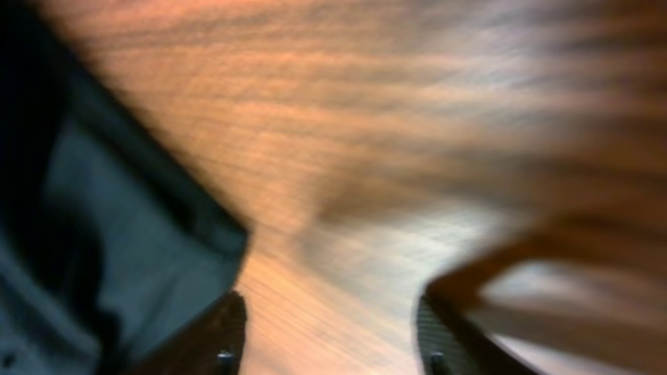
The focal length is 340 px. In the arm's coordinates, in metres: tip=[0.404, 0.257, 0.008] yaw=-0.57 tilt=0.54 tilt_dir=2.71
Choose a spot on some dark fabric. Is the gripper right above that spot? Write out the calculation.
Dark fabric: at (123, 244)
Where the gripper would land: (357, 274)
Error right in the image ≈ -0.126 m
Error up in the image ≈ -0.033 m (measured parallel to the ground, though from here the point appears above the landing spot)
Image right, in the arm's axes = (cos(yaw), sin(yaw)) = (cos(-0.57), sin(-0.57)) = (0.842, -0.540)
Image up, in the arm's axes = (-sin(yaw), cos(yaw)) = (0.540, 0.842)
Move = error right · image right + error up · image up = -0.126 · (0.842, -0.540) + (-0.033) · (0.540, 0.842) = (-0.124, 0.040) m
New position = tip + move = (0.404, 0.257) + (-0.124, 0.040) = (0.280, 0.297) m
Length of the move = √((-0.124)² + 0.040²) = 0.130 m
Lined up (within 0.02 m)? 0.130 ≥ 0.02, so no
